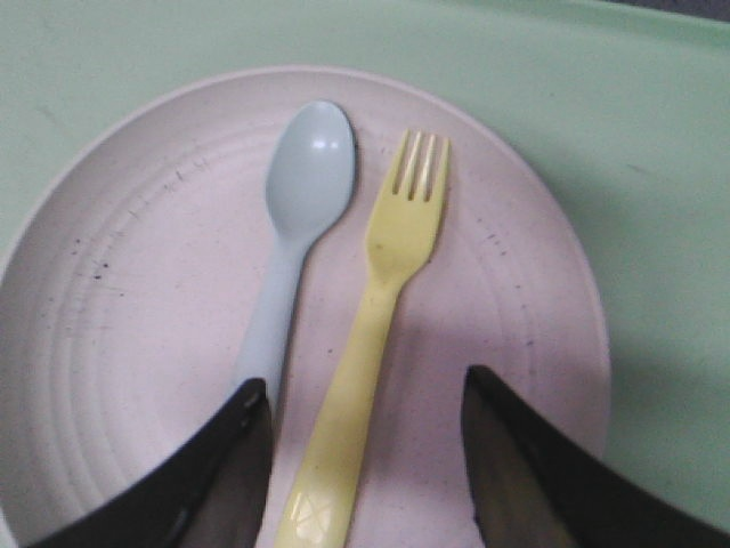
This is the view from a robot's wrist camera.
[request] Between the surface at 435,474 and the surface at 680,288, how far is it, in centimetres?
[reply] 11.2 cm
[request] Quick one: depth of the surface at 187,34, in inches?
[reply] 9.0 in
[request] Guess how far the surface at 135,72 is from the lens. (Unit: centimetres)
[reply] 22.4 cm
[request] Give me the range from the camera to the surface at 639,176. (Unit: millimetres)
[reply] 216 mm
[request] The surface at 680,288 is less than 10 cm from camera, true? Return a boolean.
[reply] false
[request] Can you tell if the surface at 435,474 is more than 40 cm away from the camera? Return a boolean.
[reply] false
